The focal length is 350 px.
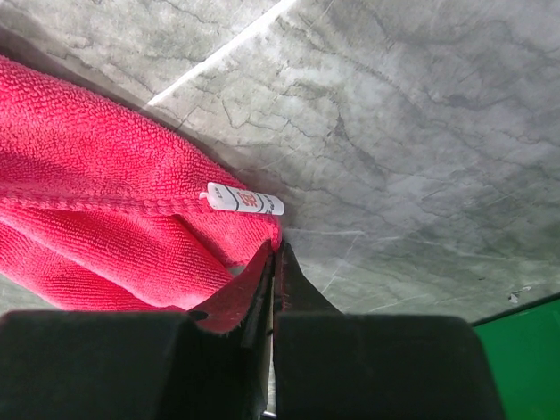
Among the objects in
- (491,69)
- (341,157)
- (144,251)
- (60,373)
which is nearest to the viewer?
(60,373)

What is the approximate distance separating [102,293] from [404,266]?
0.139 metres

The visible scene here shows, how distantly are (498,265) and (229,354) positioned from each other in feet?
0.453

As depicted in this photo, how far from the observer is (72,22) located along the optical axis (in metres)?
0.091

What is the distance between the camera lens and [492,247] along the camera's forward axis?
0.136 meters

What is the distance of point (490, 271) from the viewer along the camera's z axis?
0.483 ft

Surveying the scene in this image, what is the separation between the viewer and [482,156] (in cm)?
10.6

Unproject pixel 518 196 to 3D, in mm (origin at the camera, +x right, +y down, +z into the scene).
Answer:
(81, -5, 116)

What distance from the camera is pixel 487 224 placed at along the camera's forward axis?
0.417 feet

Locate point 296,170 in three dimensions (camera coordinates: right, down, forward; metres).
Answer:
(0.006, -0.013, 0.119)

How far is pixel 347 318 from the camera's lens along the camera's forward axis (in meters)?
0.033

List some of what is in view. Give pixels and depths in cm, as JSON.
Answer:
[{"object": "towel", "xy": [94, 199], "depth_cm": 11.7}, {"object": "white label", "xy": [245, 201], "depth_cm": 11.6}]

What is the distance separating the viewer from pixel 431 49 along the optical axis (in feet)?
0.280

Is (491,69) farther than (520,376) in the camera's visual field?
No

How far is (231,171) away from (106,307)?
10.0 cm

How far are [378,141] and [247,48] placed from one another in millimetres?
47

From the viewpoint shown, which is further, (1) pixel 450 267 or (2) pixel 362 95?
(1) pixel 450 267

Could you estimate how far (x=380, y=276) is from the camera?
0.522 ft
